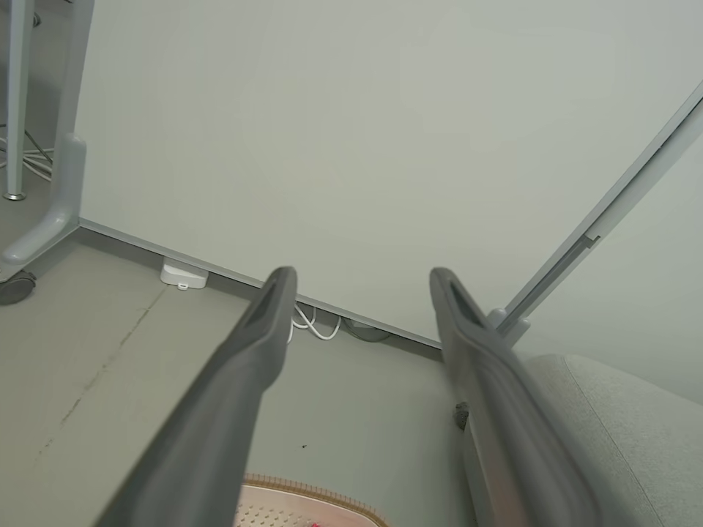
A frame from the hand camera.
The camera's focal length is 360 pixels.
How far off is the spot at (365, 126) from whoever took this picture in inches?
25.6 in.
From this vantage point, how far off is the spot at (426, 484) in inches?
27.8 in.
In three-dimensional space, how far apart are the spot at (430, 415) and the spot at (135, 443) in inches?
23.6 in.
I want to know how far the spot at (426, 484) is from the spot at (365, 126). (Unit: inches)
27.6 in.
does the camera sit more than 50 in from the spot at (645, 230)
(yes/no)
No.
